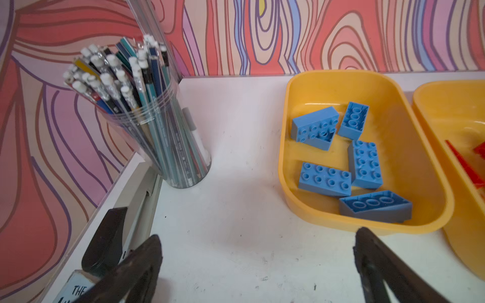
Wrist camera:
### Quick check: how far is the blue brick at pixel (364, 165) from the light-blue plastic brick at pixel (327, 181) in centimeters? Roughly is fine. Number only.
6

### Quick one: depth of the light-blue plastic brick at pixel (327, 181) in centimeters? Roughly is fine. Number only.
23

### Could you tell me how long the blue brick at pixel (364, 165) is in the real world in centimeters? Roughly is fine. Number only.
7

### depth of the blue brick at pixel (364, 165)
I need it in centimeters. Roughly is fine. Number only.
23

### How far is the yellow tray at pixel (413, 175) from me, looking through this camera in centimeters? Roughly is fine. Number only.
20

